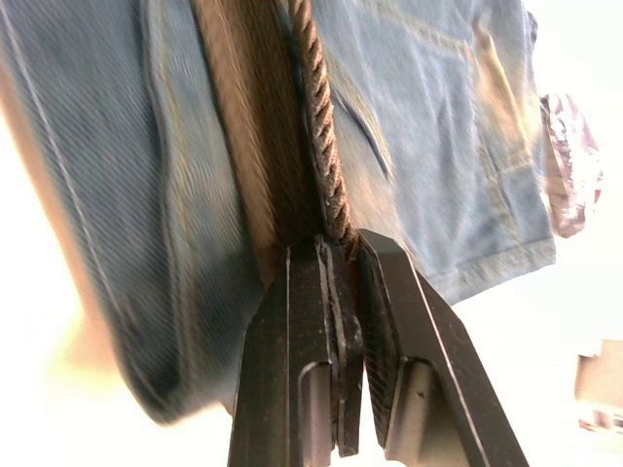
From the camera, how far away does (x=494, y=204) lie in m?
0.252

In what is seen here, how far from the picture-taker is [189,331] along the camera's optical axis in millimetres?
84

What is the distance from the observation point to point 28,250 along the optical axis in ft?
0.240

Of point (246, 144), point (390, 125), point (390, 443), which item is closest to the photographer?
point (390, 443)

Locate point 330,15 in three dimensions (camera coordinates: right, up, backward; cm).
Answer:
(0.8, 8.4, -14.7)

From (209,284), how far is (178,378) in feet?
0.070

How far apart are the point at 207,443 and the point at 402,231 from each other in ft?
0.396

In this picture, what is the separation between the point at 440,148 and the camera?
0.215 meters

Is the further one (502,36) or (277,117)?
(502,36)

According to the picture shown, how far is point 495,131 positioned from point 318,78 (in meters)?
0.223

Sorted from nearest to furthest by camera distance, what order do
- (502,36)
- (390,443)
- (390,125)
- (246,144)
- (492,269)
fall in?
1. (390,443)
2. (246,144)
3. (390,125)
4. (492,269)
5. (502,36)

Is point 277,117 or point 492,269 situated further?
point 492,269

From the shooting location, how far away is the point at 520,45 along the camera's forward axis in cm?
34.1

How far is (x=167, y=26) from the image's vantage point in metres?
0.086

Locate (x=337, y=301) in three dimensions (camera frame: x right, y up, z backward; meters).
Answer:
(0.005, -0.013, -0.069)

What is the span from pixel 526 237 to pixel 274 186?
0.229 metres

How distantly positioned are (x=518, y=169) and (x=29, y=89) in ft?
0.945

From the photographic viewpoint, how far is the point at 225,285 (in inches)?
3.47

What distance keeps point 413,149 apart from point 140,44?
0.463ft

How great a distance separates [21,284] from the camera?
0.237ft

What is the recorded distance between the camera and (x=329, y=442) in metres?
0.061

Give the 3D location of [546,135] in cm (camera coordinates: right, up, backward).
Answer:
(27.7, 11.1, -43.7)

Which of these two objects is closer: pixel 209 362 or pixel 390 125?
pixel 209 362
